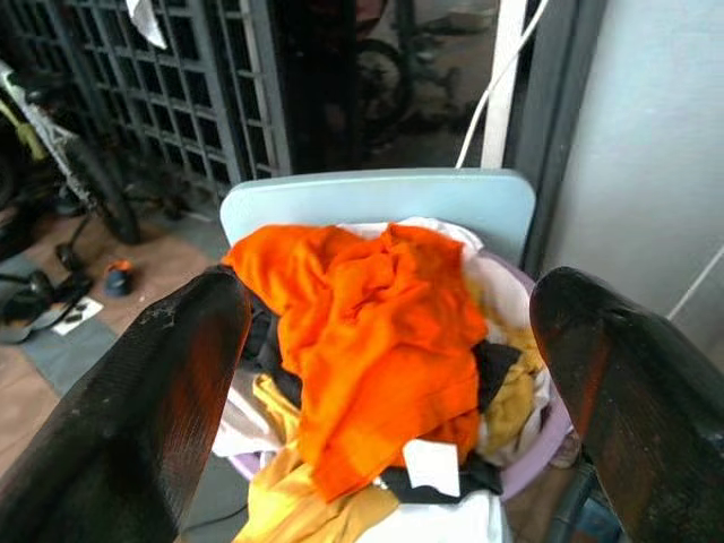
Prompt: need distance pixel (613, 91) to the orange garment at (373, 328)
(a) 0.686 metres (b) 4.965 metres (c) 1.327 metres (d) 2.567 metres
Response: (a)

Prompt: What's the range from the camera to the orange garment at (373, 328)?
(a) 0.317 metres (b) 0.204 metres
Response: (a)

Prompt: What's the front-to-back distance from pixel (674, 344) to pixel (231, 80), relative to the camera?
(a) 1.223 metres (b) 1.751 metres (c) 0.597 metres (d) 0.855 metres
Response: (a)

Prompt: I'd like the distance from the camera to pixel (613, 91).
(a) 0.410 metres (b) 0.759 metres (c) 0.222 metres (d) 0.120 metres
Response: (b)

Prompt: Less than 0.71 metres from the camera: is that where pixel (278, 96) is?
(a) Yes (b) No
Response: (b)

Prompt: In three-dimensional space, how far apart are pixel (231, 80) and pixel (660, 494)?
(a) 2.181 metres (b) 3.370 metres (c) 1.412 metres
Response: (c)

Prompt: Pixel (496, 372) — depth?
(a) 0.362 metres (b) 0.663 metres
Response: (a)

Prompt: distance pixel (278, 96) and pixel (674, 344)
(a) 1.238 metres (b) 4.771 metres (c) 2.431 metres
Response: (a)

